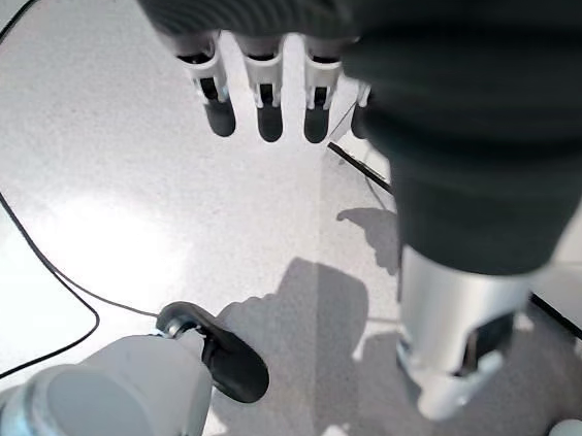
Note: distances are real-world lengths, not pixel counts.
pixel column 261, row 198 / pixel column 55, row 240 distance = 30 cm
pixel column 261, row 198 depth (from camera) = 53 cm
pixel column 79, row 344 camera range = 42 cm
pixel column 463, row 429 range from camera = 48 cm
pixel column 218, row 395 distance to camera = 45 cm
